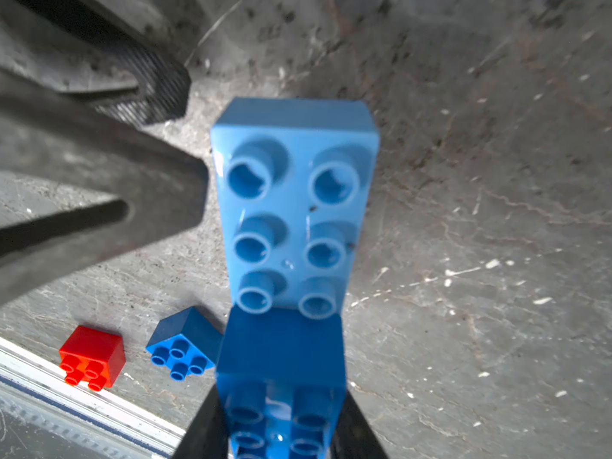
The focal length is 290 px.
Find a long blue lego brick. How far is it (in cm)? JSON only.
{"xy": [295, 150], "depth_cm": 6.2}
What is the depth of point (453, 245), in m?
0.13
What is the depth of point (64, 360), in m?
0.19
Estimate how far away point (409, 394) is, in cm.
20.3
